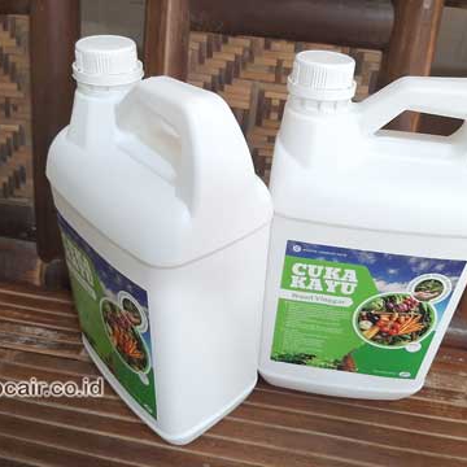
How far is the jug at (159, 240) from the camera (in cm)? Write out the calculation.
Opposite edges: (98, 35), (185, 445)
True span: about 36.6 cm
Span in pixels = sqrt((185 - 98)^2 + (445 - 35)^2) = 419 px
Focal length: about 490 px
Distance from the camera = focal length * true span / span in pixels = 490 * 36.6 / 419 = 42.8 cm
